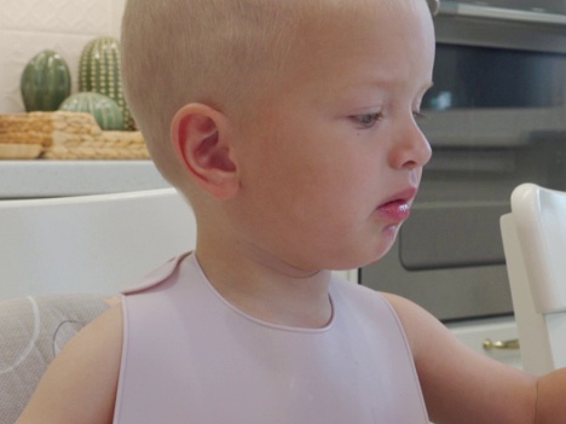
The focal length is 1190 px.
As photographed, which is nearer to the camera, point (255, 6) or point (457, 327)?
point (255, 6)

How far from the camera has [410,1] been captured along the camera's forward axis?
714mm

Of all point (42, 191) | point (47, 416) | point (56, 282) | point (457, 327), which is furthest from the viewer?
point (457, 327)

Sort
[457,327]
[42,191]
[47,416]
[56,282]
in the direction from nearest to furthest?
[47,416] < [56,282] < [42,191] < [457,327]

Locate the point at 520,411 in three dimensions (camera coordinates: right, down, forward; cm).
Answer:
(16, 13, 79)

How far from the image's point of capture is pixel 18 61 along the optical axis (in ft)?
7.26

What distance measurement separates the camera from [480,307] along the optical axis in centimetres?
203

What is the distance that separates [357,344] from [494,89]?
1369mm

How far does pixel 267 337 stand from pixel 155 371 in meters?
0.08

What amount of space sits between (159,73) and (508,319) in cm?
146

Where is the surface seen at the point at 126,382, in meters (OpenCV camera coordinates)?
(-0.09, 0.10, 0.68)

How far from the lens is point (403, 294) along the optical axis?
1.90 meters

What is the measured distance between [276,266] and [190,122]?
104 mm

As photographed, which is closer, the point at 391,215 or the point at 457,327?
the point at 391,215

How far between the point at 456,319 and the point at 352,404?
4.17 feet

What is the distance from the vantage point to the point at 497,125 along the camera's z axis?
2.08m

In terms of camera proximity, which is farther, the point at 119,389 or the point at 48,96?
the point at 48,96

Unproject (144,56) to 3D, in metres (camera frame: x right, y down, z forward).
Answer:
(-0.09, -0.10, 0.75)

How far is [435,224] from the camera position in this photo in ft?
6.44

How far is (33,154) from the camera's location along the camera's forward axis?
171 centimetres

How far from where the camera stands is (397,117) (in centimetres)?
70

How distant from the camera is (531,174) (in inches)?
85.4

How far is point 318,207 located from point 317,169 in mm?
22
